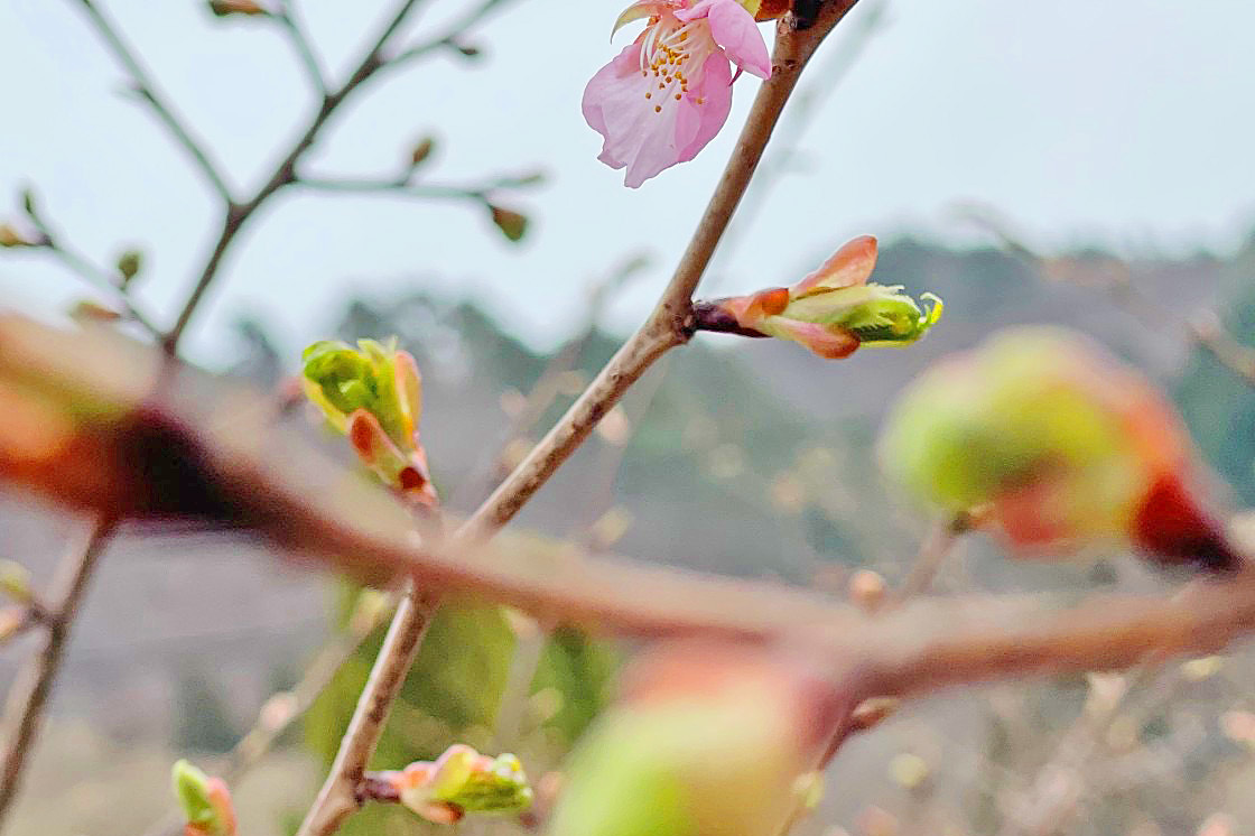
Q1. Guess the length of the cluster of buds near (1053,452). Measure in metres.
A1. 0.014 metres

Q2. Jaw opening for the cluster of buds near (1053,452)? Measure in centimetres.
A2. 0.9 centimetres

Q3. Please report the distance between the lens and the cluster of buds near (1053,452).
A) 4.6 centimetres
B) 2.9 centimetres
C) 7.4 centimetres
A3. C

